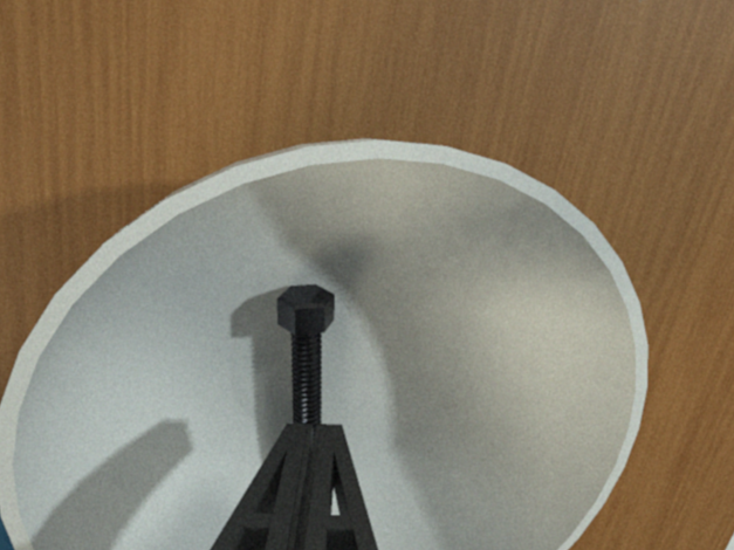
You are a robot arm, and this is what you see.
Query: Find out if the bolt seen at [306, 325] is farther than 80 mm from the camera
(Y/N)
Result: Y.
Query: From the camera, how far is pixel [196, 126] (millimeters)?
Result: 128 mm.
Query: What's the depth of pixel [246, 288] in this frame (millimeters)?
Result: 142 mm.
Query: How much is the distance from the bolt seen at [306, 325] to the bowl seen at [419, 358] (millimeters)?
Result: 43 mm.
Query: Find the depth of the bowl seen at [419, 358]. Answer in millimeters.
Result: 164 mm.
